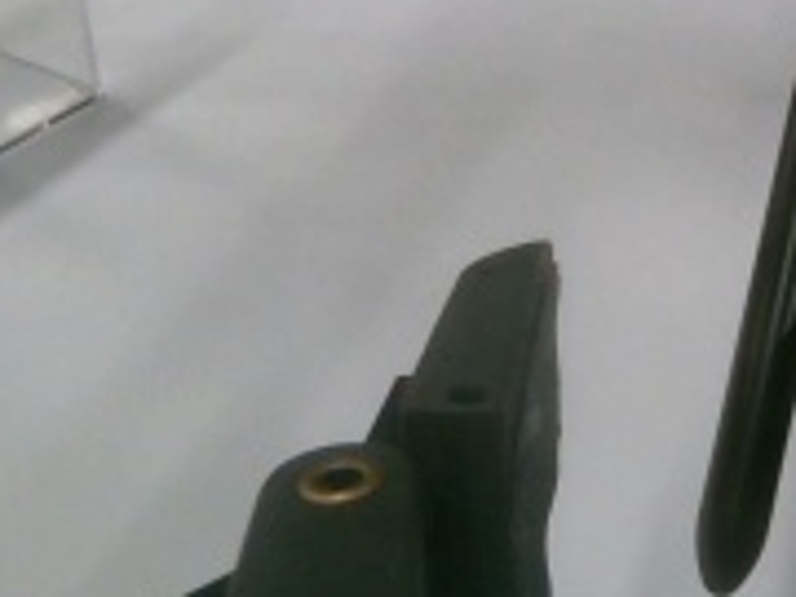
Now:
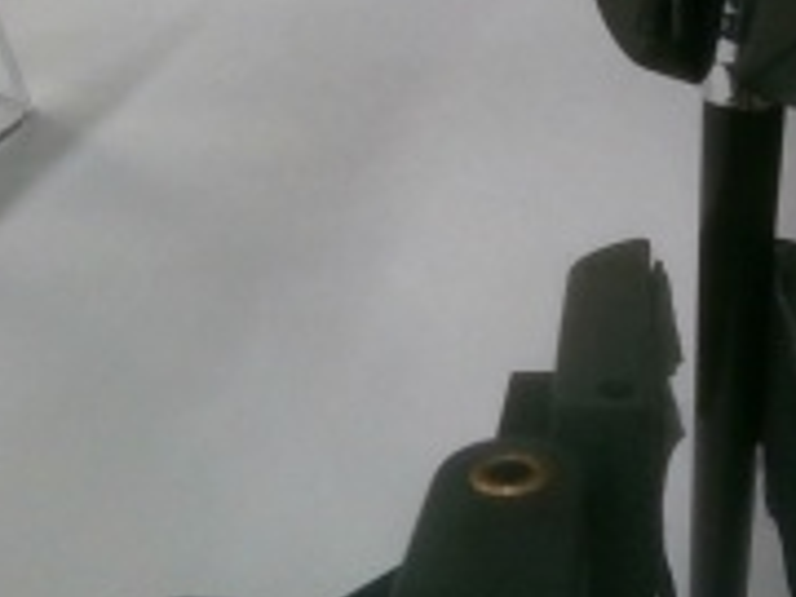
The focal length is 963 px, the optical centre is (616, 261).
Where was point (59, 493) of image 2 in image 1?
[113, 382]
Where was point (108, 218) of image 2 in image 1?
[163, 179]
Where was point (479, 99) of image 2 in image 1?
[495, 112]
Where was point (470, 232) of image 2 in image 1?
[485, 210]
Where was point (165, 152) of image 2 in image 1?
[216, 133]
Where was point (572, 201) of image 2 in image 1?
[576, 192]
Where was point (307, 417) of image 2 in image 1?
[336, 339]
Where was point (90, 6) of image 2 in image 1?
[152, 22]
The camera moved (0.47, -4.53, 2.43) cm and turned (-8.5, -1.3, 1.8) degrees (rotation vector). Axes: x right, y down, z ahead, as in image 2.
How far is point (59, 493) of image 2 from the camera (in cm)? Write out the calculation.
Same point in image 1: (113, 382)
Lens distortion: small
Corrected for the turn = (113, 382) rotated by (8.5, 1.3, -1.8) degrees = (146, 253)
Disparity in y = 253 − 493 = -240 px
Pixels from centre = 253 − 261 = -8 px
Depth = (focal length × move down − pixels from centre × move ahead) ÷ disparity = (963 × (-4.53) − (-8) × 2.43) ÷ (-240) = (-4362.39 − (-19.44)) ÷ (-240) = -4342.95 ÷ (-240) = 18.1 cm
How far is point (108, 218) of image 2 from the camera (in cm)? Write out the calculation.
Same point in image 1: (163, 179)
Lens distortion: small
Corrected for the turn = (163, 179) rotated by (8.5, 1.3, -1.8) degrees = (175, 48)
Disparity in y = 48 − 218 = -170 px
Pixels from centre = 48 − 261 = -213 px
Depth = (focal length × move down − pixels from centre × move ahead) ÷ disparity = (963 × (-4.53) − (-213) × 2.43) ÷ (-170) = (-4362.39 − (-517.59)) ÷ (-170) = -3844.8 ÷ (-170) = 22.6 cm
